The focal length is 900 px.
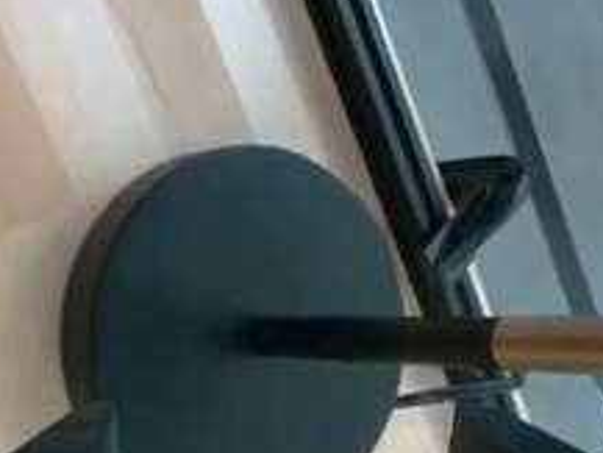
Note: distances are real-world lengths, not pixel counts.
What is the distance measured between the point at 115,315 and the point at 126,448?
1.93 inches

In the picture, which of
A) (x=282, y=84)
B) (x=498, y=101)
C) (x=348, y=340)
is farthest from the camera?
(x=498, y=101)

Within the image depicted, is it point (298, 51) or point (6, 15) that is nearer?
point (6, 15)

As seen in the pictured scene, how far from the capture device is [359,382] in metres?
0.386

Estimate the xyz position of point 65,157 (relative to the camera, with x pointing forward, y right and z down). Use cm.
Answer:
(34.1, -9.0, -2.6)

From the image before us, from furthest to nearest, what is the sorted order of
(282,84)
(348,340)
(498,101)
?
(498,101), (282,84), (348,340)

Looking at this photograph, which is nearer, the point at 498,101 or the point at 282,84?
the point at 282,84

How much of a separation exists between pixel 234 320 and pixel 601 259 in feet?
5.711

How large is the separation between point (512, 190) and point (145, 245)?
0.630 ft

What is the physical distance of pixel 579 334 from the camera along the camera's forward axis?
24.9 cm

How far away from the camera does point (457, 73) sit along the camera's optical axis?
5.696 ft

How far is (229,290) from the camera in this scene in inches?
13.84

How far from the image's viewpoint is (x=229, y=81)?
0.389 meters

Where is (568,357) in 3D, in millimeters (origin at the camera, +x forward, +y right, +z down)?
(249, 71, 36)

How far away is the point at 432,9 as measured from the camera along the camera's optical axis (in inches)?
67.44

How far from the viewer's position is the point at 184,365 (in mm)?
338

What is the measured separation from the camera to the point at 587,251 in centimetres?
194.0

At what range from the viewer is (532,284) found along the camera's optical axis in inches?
71.91

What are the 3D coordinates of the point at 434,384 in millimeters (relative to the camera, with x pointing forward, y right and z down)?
(443, 64, 78)

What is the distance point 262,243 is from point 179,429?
81mm

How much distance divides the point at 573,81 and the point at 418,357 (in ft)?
5.803

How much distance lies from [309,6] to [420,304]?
0.482 ft
